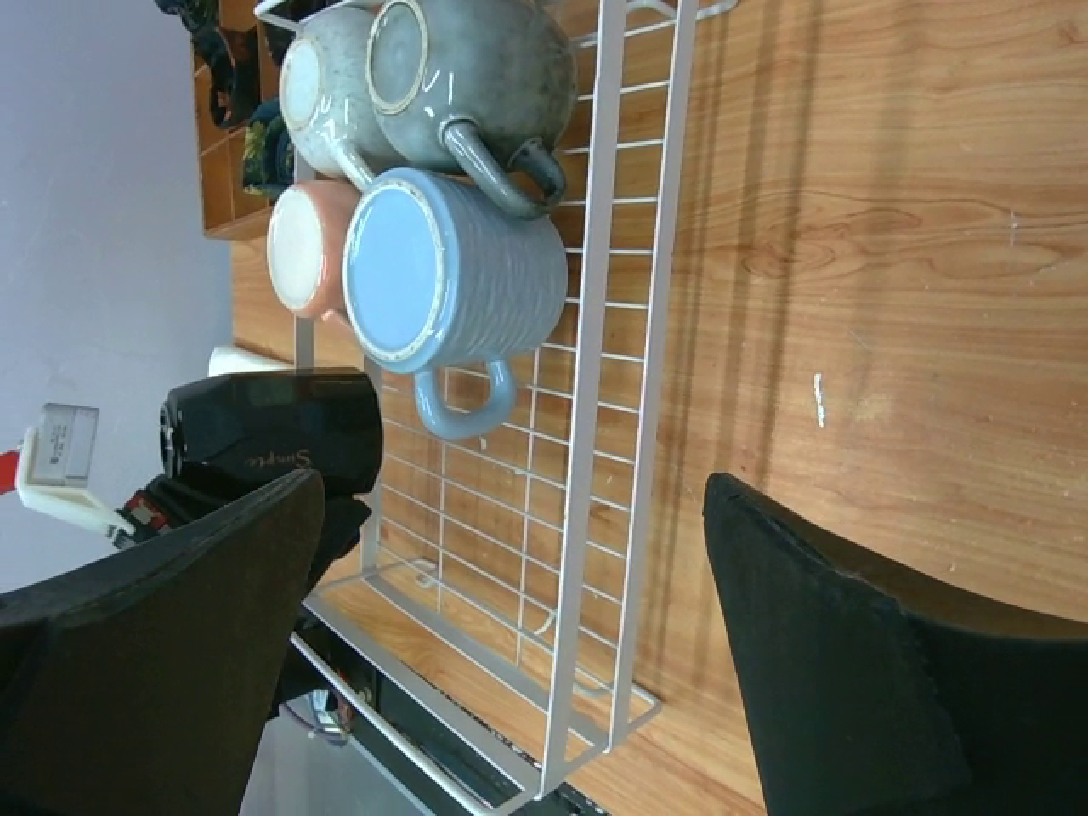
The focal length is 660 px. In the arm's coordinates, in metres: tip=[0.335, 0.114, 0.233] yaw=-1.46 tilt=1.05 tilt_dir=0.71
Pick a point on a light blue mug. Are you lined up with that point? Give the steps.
Light blue mug: pixel (454, 281)
Where the gripper would land, going straight down: (853, 424)
Gap right in the picture ≈ -0.135 m
Gap up in the picture ≈ 0.064 m
Picture right, in the arm's axes = (cos(yaw), sin(yaw)) = (cos(-1.46), sin(-1.46)) = (0.111, -0.994)
Picture up, in the arm's axes = (-sin(yaw), cos(yaw)) = (0.994, 0.111)
Move = gap right × picture right + gap up × picture up = -0.135 × (0.111, -0.994) + 0.064 × (0.994, 0.111) = (0.049, 0.141) m
Target = tip + move = (0.335, 0.114) + (0.049, 0.141) = (0.384, 0.255) m
Length of the move = √(0.049² + 0.141²) = 0.149 m
Lined up (within 0.02 m)? 0.149 ≥ 0.02, so no
